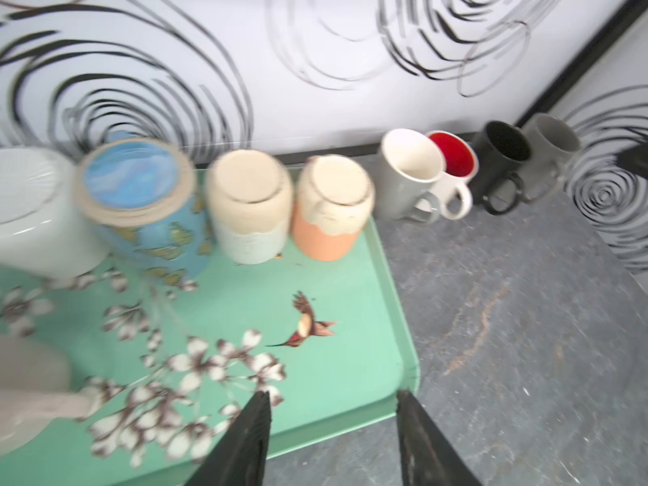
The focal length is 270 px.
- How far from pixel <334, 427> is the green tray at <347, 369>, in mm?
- 53 millimeters.
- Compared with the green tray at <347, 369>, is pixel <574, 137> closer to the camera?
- No.
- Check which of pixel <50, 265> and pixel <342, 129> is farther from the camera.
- Pixel <342, 129>.
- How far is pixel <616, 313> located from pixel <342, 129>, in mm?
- 518 millimeters.
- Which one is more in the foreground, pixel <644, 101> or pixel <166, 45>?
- Pixel <166, 45>.
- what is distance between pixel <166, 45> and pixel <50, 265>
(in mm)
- 231 millimeters.
